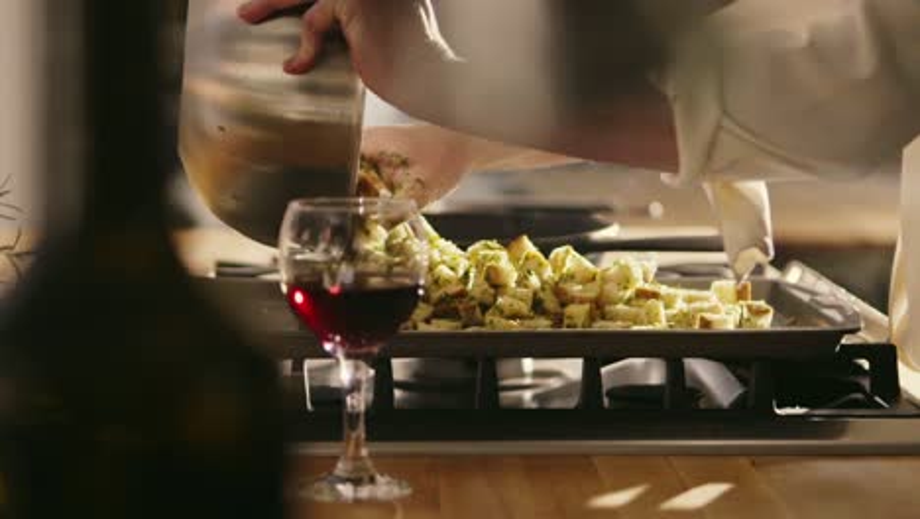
Query: Am I right that the wine glass seen at (x=354, y=309) is wider than 0.2 ft?
Result: Yes.
Query: Am I right that the wine glass stem seen at (x=354, y=421) is wider than 0.09 ft?
Result: No.
Query: Pick the nearer of the wine glass seen at (x=354, y=309) and the baking tray seen at (x=779, y=343).
Result: It's the wine glass.
